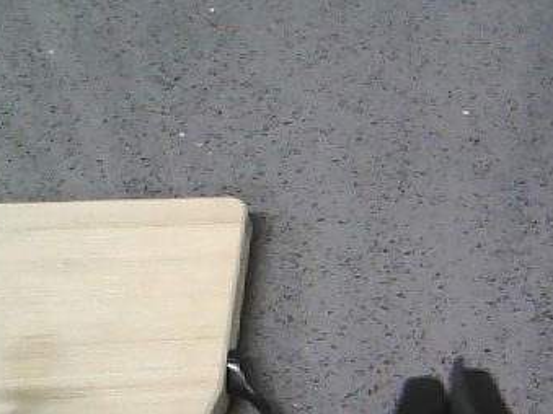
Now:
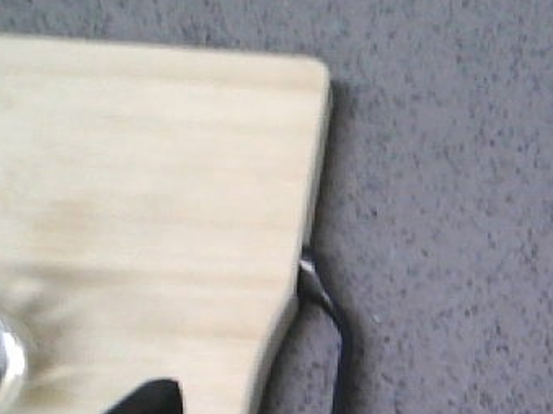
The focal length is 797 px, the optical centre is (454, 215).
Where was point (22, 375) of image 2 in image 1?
out of view
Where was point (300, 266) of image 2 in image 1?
[228, 367]
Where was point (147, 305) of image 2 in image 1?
[103, 412]
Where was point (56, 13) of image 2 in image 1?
[17, 181]
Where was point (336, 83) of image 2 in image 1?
[255, 215]
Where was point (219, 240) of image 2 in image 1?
[160, 353]
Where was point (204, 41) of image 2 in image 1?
[143, 191]
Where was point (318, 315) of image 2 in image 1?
[246, 407]
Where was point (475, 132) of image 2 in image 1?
[371, 244]
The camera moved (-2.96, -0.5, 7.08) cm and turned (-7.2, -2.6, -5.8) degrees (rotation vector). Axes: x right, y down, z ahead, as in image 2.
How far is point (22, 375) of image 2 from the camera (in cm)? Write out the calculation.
Same point in image 1: out of view, so can't triangulate
Depth ≈ 23.2 cm
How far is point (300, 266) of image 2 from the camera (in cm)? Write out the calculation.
Same point in image 1: (228, 367)
Lens distortion: small
Corrected for the turn = (228, 367) rotated by (7.2, 2.6, 5.8) degrees = (261, 243)
Parallax in x = 261 − 300 = -39 px
Pixels from centre = 261 − 454 = -193 px
Depth = (focal length × move right − pixels from centre × move ahead) ÷ parallax = (797 × (-2.96) − (-193) × 7.08) ÷ (-39) = (-2359.12 − (-1366.44)) ÷ (-39) = -992.68 ÷ (-39) = 25.5 cm
